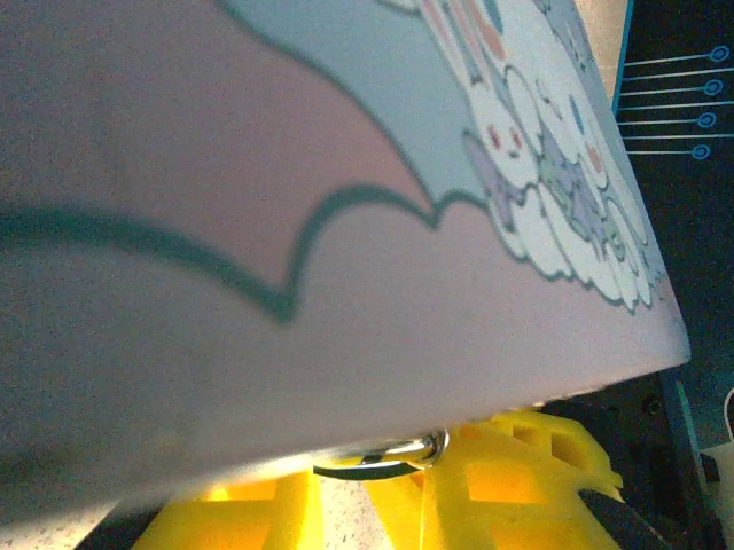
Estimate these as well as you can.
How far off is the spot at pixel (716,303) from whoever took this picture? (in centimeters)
Roughly 52.5 cm.

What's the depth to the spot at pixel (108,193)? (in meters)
Roughly 0.036 m.

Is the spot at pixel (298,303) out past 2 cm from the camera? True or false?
True.

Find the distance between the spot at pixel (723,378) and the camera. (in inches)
Roughly 20.7 in.

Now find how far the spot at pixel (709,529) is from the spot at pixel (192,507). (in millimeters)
Roughly 140 mm.

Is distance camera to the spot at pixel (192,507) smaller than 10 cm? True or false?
True.

